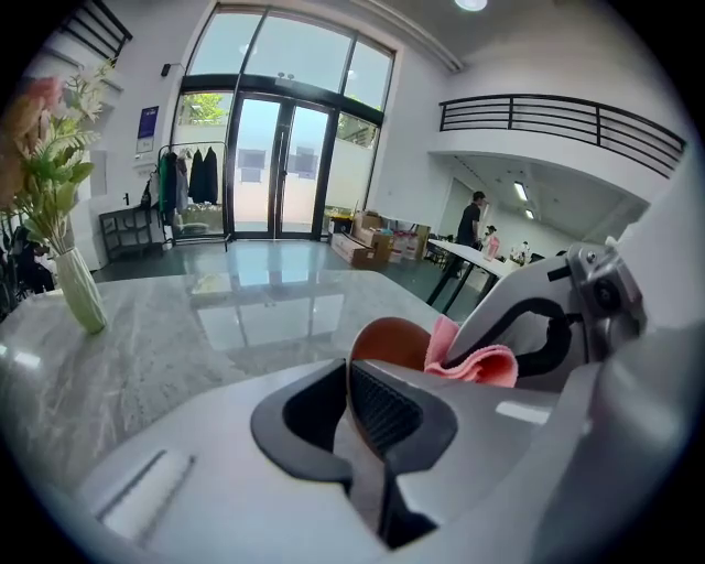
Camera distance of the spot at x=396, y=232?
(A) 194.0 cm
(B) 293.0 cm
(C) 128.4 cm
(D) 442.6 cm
B
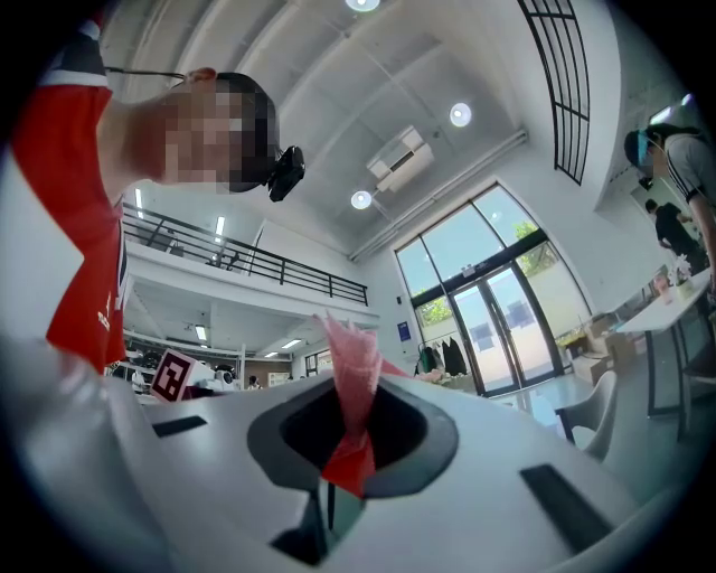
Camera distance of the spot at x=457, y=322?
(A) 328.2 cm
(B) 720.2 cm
A
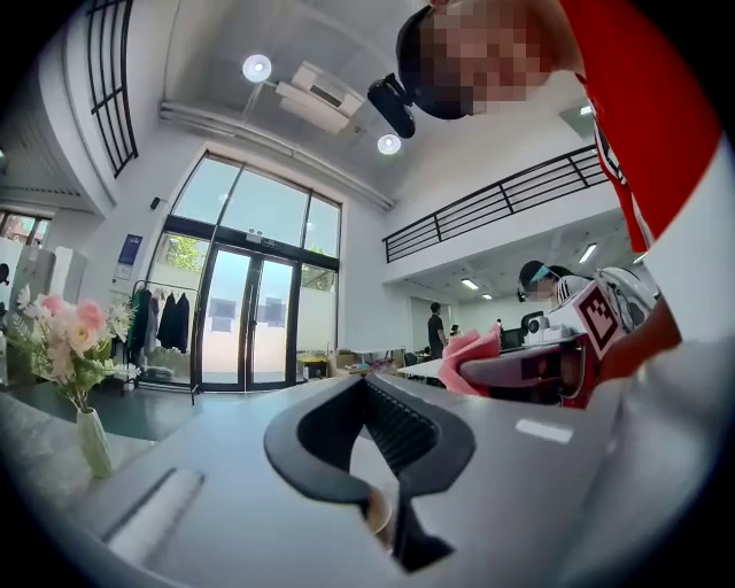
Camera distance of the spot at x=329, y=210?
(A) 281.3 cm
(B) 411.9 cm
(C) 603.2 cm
B
